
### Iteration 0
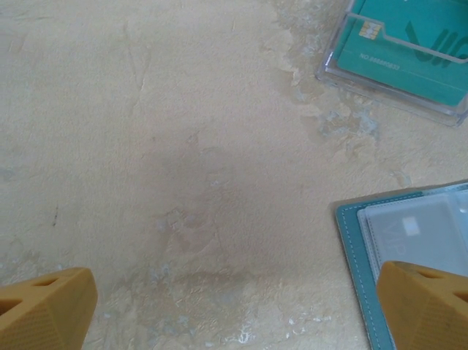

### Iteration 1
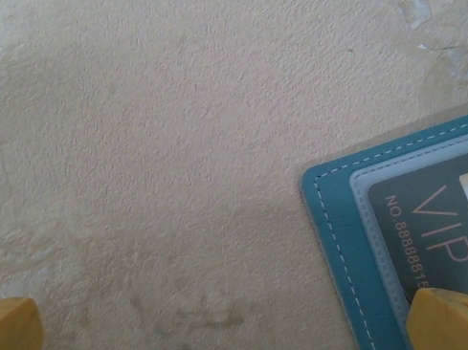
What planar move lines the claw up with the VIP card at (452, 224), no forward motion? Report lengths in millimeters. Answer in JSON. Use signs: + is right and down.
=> {"right_mm": 59, "down_mm": -19}
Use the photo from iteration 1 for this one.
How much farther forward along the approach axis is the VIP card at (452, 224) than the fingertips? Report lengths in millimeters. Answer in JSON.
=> {"answer_mm": 10}
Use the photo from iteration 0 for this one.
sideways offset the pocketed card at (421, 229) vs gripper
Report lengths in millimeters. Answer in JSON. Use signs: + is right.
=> {"right_mm": 116}
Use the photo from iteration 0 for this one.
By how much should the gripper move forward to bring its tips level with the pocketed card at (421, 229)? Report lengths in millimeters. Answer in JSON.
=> {"answer_mm": 73}
